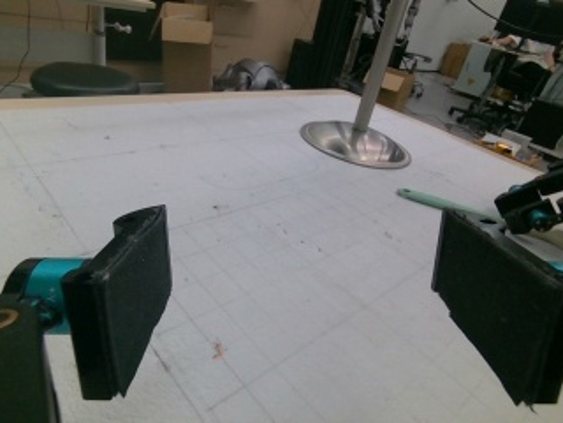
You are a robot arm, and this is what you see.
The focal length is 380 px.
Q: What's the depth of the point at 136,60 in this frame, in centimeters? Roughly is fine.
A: Maybe 221 centimeters.
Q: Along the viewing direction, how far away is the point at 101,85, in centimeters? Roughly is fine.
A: It's 109 centimeters away.
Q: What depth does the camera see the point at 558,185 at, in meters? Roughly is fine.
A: Roughly 0.37 meters from the viewpoint.
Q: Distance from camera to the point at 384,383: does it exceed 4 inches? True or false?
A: True.
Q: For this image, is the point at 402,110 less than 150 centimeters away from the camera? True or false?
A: False.
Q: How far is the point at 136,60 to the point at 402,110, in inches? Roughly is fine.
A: Around 77 inches, point to point.
